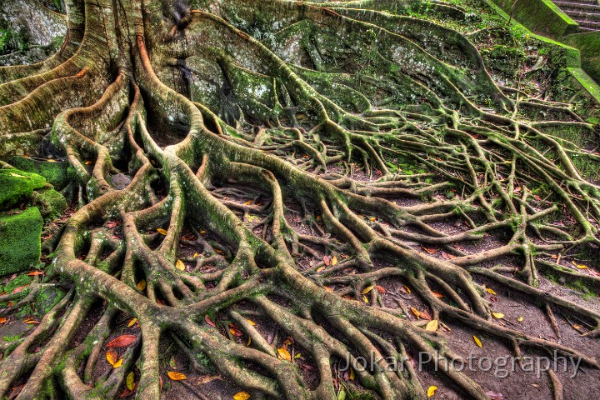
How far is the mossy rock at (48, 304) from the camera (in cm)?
272.7
